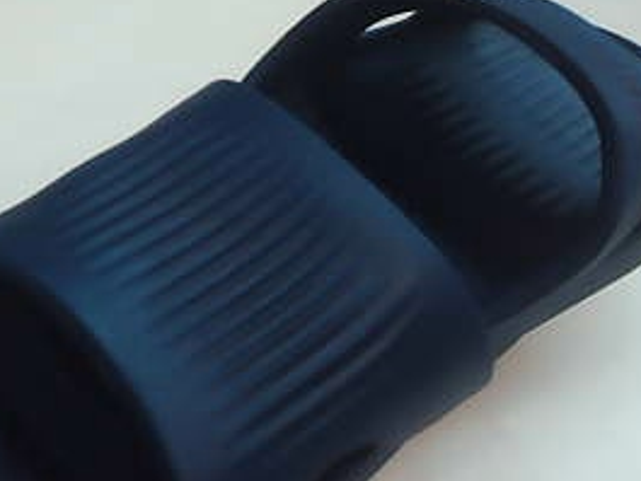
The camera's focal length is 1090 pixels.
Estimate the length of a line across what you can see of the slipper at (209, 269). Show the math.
Physical size: about 10.2 cm
Edges: (114, 147), (368, 473)
Size in pixels = sqrt((368 - 114)^2 + (473 - 147)^2) = 413 px
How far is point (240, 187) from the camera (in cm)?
26.7
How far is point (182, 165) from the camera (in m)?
0.272
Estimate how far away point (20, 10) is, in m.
0.408
